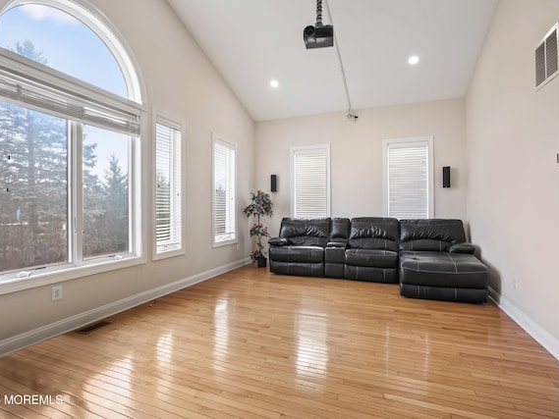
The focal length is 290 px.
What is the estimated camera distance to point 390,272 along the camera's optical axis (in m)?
4.77

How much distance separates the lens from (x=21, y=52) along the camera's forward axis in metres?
2.65

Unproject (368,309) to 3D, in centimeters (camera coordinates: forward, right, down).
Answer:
(353, 109, 122)

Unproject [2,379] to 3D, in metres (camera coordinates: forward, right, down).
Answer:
(2.07, -1.98, 1.22)

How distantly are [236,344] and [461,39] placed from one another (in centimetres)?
517

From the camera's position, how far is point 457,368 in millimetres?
2200

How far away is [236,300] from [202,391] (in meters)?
1.92

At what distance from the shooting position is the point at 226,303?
373 centimetres

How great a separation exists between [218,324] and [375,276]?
2.88 meters

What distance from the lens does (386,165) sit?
5.92 metres

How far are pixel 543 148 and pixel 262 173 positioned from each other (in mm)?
5075

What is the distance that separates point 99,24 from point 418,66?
15.2ft

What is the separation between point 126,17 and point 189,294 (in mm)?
3668

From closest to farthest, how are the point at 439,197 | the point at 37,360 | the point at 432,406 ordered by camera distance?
the point at 432,406 → the point at 37,360 → the point at 439,197

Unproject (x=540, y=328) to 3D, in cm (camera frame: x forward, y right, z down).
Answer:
(265, 239, 108)

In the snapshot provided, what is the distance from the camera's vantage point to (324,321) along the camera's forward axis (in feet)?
10.3

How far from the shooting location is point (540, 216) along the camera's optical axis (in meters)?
2.66

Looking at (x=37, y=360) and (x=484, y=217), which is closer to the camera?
(x=37, y=360)

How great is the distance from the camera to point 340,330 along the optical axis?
2908 millimetres

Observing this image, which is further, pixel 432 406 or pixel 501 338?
pixel 501 338

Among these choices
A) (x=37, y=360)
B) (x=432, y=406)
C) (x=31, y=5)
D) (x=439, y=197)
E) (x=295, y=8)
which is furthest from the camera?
(x=439, y=197)

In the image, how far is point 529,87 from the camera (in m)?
2.88

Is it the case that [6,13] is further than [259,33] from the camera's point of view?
No
